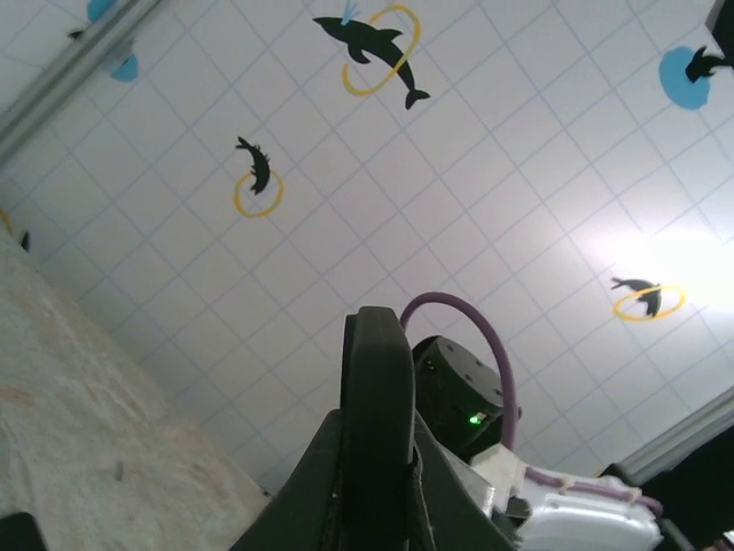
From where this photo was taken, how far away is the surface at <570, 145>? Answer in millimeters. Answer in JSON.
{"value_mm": 665}
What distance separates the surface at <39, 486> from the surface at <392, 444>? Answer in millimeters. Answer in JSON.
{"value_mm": 508}
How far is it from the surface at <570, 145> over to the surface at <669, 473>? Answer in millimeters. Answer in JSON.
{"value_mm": 600}
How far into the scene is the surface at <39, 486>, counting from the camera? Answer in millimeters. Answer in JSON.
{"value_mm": 431}
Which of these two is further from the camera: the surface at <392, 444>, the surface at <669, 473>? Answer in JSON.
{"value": "surface at <669, 473>"}
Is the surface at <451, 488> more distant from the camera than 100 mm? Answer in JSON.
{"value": false}
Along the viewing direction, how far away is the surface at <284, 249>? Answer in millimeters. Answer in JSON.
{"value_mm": 694}
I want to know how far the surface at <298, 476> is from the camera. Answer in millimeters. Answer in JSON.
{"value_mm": 65}
